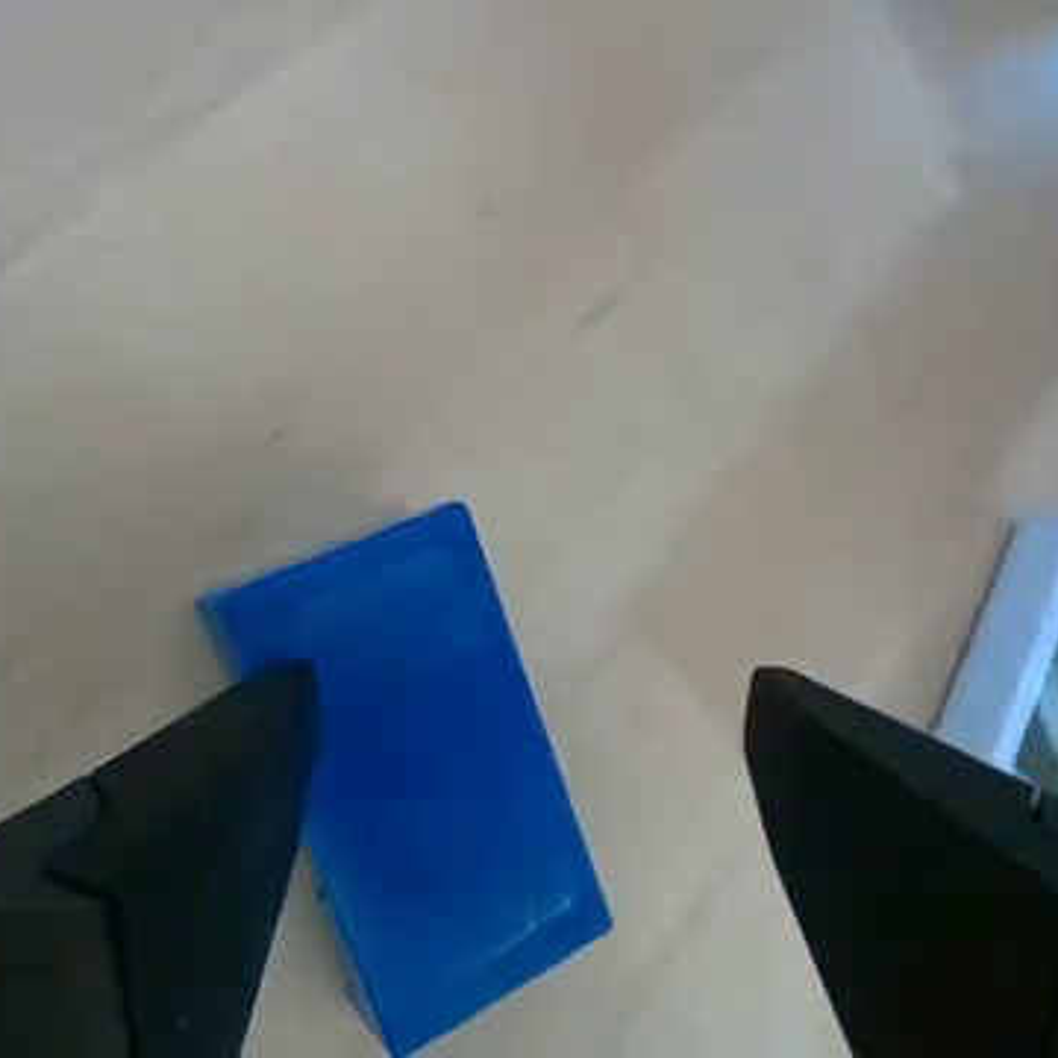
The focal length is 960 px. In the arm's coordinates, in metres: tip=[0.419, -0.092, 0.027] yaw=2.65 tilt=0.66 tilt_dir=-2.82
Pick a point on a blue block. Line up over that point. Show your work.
Blue block: at (415, 768)
Spot straight below the gripper: (462, 698)
Offset right in the image ≈ -0.006 m
Offset up in the image ≈ -0.009 m
Image right, in the arm's axes = (cos(yaw), sin(yaw)) = (cos(2.65), sin(2.65)) = (-0.882, 0.472)
Image up, in the arm's axes = (-sin(yaw), cos(yaw)) = (-0.472, -0.882)
Move = offset right * image right + offset up * image up = -0.006 * (-0.882, 0.472) + (-0.009) * (-0.472, -0.882) = (0.010, 0.005) m
Target = tip + move = (0.419, -0.092) + (0.010, 0.005) = (0.429, -0.087) m
Distance to move = sqrt(0.010^2 + 0.005^2) = 0.011 m
Lined up to begin with (within 0.02 m)? 0.011 < 0.02, so yes
